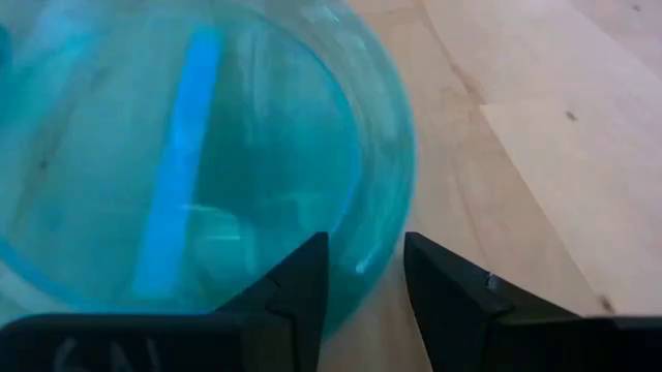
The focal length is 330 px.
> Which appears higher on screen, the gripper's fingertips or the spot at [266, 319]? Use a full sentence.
In the photo, the gripper's fingertips appear higher than the spot at [266, 319].
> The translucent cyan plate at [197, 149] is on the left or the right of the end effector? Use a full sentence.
To center on the translucent cyan plate, the arm must translate left.
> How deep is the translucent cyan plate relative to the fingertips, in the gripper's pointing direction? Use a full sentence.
Projected onto the approach axis, the distance from the fingertips to the translucent cyan plate comes to 45 millimeters.
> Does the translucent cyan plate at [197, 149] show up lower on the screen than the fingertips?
No.
